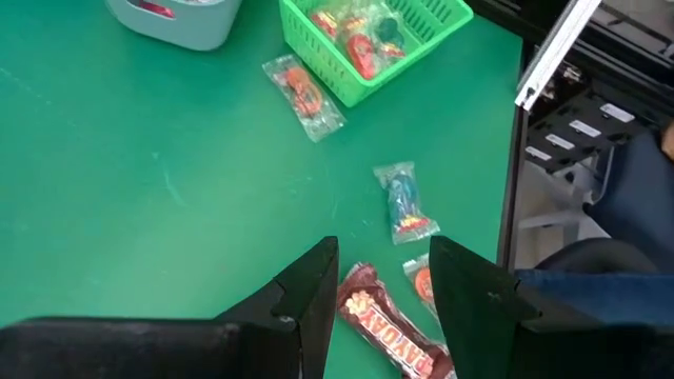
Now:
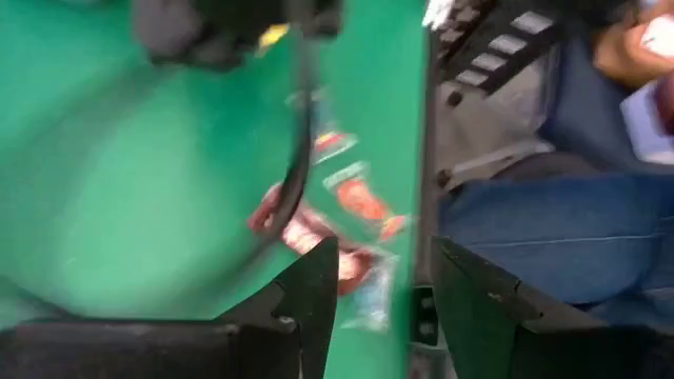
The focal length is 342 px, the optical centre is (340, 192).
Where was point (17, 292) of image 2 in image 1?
hidden
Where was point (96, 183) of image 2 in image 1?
[179, 238]
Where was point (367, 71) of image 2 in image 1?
[455, 150]
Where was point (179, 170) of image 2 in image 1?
[261, 234]
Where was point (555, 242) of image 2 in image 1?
hidden
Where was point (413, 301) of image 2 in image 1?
out of view
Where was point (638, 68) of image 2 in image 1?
out of view
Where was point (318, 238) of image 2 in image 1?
[392, 330]
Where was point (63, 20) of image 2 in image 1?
[175, 66]
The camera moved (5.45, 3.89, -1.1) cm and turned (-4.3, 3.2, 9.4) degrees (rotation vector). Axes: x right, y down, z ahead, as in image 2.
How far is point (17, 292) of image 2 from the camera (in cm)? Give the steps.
Match in image 1: hidden, so can't triangulate
Estimated depth ≈ 20.8 cm
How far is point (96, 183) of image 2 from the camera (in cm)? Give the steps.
Match in image 1: (179, 238)
Lens distortion: small
Without the rotation = (179, 238) rotated by (4.3, -3.2, -9.4) degrees = (165, 241)
Shift in x = 165 − 96 = 69 px
Pixels from centre = 165 − 340 = -175 px
Depth = (focal length × move right − pixels from centre × move ahead) / shift = (342 × 5.45 − (-175) × (-1.1)) / 69 = (1863.9 − 192.5) / 69 = 1671.4 / 69 = 24.2 cm
